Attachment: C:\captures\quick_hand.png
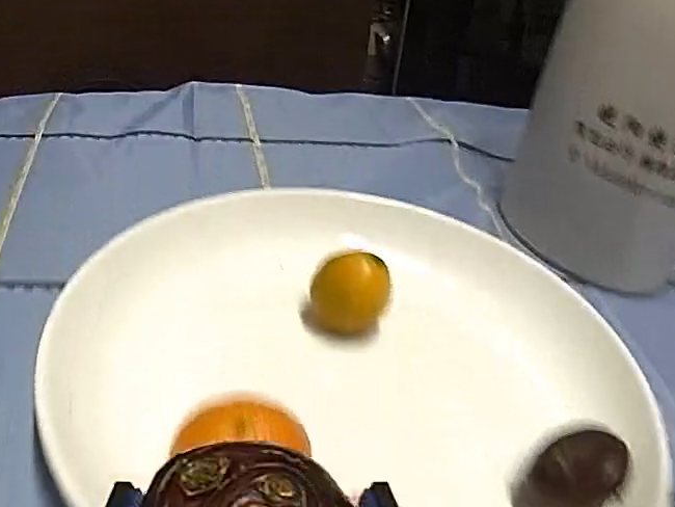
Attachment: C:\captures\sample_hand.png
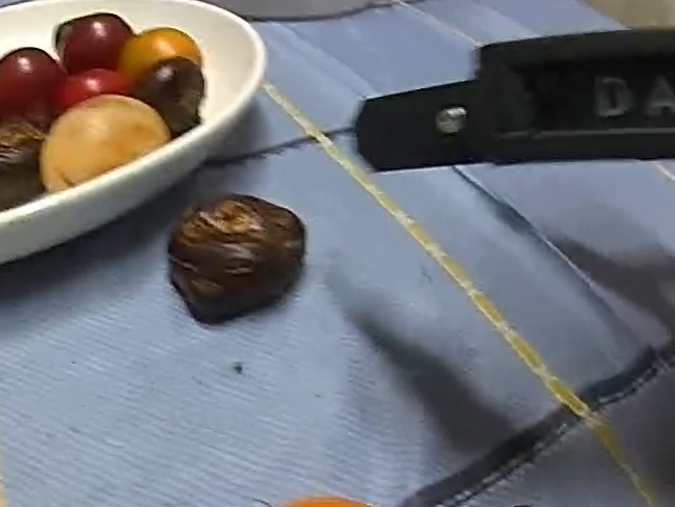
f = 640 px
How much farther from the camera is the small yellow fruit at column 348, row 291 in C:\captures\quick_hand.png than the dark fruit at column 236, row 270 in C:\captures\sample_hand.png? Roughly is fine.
9 centimetres
